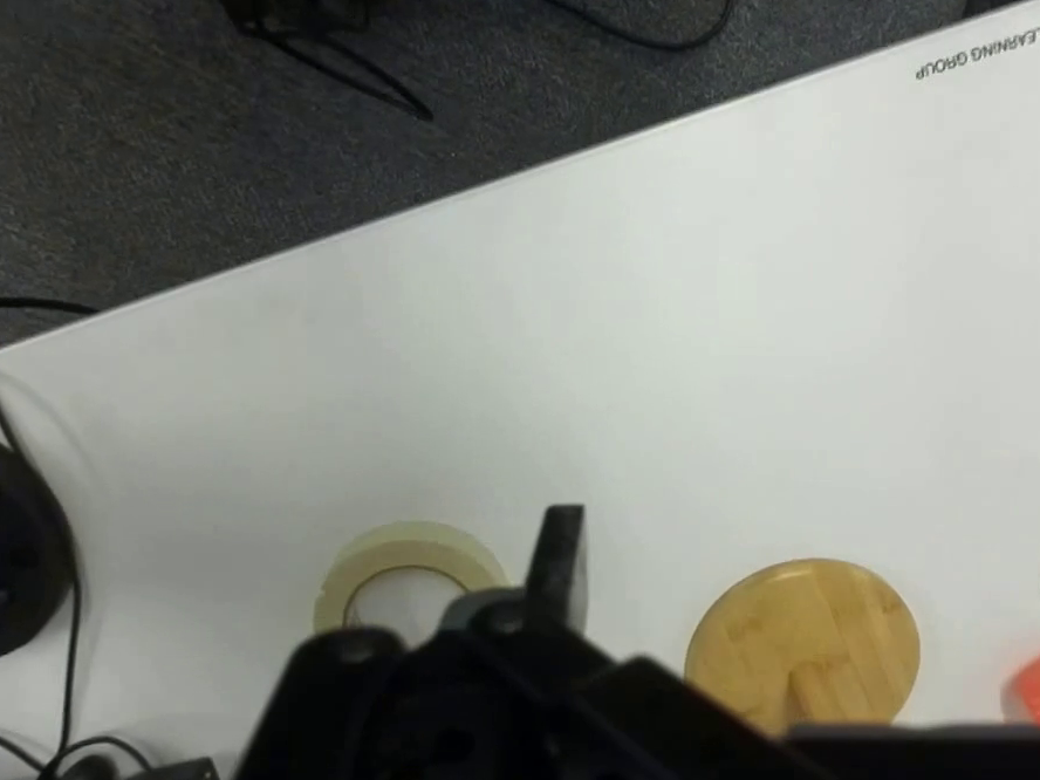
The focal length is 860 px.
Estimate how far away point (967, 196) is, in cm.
50.0
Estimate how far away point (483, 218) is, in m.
0.473
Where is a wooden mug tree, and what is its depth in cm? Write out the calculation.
Pixel: (804, 633)
Edge pixels: (686, 659), (918, 632)
Apparent size = sqrt((918 - 686)^2 + (659 - 632)^2) = 234 px
True size ≈ 16.1 cm
Distance = focal length * true size / apparent size = 860 * 16.1 / 234 = 59.2 cm
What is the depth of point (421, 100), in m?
1.150
